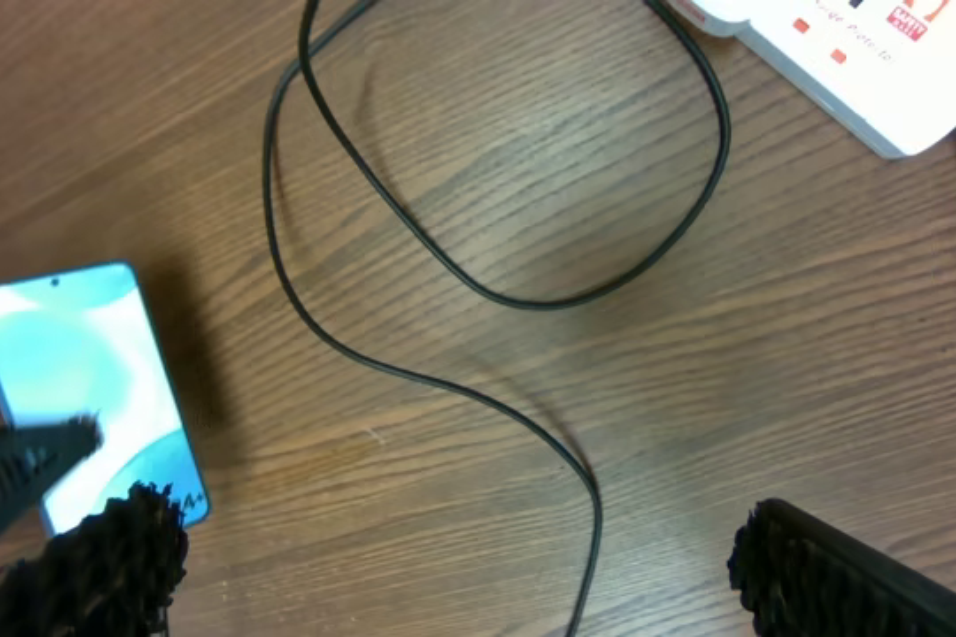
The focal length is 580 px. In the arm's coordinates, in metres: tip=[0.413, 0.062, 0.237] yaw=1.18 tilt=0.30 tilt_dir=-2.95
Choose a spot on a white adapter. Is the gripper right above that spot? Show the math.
White adapter: pixel (896, 61)
Going straight down, the gripper lands at: (546, 305)
Error right in the image ≈ 0.155 m
Error up in the image ≈ 0.121 m
Image right, in the arm's axes = (cos(yaw), sin(yaw)) = (cos(1.18), sin(1.18)) = (0.381, 0.925)
Image up, in the arm's axes = (-sin(yaw), cos(yaw)) = (-0.925, 0.381)
Move = error right × image right + error up × image up = 0.155 × (0.381, 0.925) + 0.121 × (-0.925, 0.381) = (-0.053, 0.189) m
Goal = tip + move = (0.413, 0.062) + (-0.053, 0.189) = (0.360, 0.251) m
Distance to move = √((-0.053)² + 0.189²) = 0.196 m
Lined up (within 0.02 m)? 0.196 ≥ 0.02, so no
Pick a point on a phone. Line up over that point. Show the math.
Phone: pixel (62, 333)
Going straight down, the gripper lands at: (546, 305)
Error right in the image ≈ -0.254 m
Error up in the image ≈ -0.014 m
Image right, in the arm's axes = (cos(yaw), sin(yaw)) = (cos(1.18), sin(1.18)) = (0.381, 0.925)
Image up, in the arm's axes = (-sin(yaw), cos(yaw)) = (-0.925, 0.381)
Move = error right × image right + error up × image up = -0.254 × (0.381, 0.925) + (-0.014) × (-0.925, 0.381) = (-0.084, -0.240) m
Goal = tip + move = (0.413, 0.062) + (-0.084, -0.240) = (0.329, -0.178) m
Distance to move = √((-0.084)² + (-0.240)²) = 0.254 m
Lined up before the move (within 0.02 m)? 0.254 ≥ 0.02, so no
